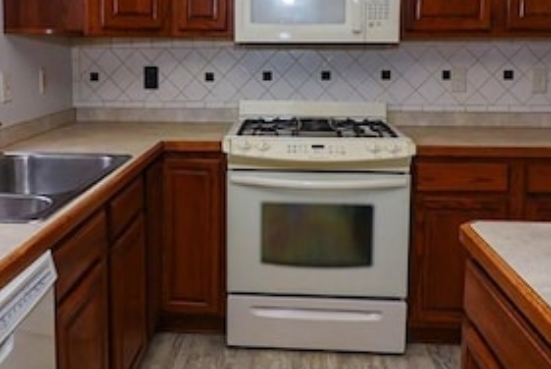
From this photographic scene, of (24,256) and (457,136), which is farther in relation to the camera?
(457,136)

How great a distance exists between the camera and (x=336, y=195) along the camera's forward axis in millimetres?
2530

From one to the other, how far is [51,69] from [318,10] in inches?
51.8

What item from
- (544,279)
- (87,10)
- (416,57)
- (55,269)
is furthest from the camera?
(416,57)

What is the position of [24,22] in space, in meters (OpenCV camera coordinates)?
(-1.10, -0.71, 2.57)

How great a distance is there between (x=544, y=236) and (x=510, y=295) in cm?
26

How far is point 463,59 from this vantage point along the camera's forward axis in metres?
3.10

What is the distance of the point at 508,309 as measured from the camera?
46.8 inches

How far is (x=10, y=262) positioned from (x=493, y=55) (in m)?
2.61

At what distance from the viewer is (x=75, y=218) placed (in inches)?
62.0

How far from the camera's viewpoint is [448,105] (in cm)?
315

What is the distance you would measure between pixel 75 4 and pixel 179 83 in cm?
74

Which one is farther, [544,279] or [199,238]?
[199,238]

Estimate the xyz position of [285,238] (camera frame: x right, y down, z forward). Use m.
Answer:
(0.04, 0.21, 2.60)

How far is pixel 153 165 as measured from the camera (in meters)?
2.52

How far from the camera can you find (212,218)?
269cm

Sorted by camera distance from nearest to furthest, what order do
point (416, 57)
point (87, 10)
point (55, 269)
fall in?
point (55, 269), point (87, 10), point (416, 57)

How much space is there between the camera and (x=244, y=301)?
2663 mm

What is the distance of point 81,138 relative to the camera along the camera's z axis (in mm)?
2630

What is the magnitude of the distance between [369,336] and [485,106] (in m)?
1.32

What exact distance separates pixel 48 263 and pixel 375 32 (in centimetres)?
181

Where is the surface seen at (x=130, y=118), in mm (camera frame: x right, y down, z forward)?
(-769, -352, 3194)

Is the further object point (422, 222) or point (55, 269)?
point (422, 222)
